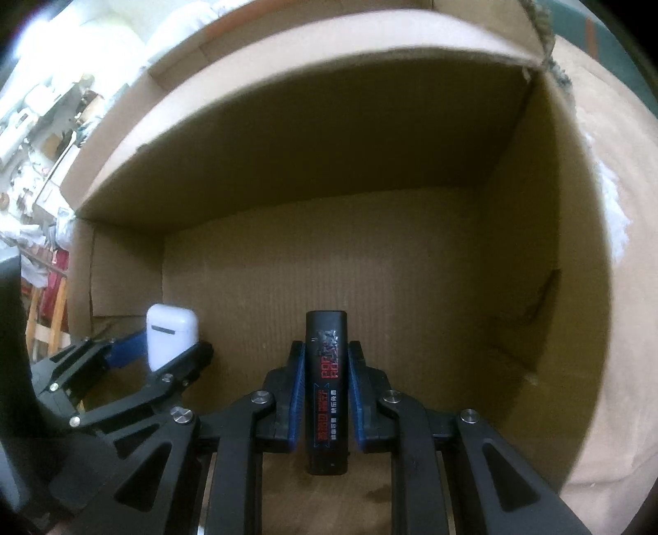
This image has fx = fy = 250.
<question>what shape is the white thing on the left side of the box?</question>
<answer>rounded rectangle</answer>
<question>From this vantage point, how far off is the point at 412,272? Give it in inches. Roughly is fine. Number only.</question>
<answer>6</answer>
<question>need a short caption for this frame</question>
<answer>Gripper holding a black stick-shaped item over a cardboard box</answer>
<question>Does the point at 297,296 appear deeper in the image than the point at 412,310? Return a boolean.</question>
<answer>true</answer>
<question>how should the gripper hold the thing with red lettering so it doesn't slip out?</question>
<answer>Keep it squeezed firmly between both fingers, with even pressure on its two long sides.</answer>
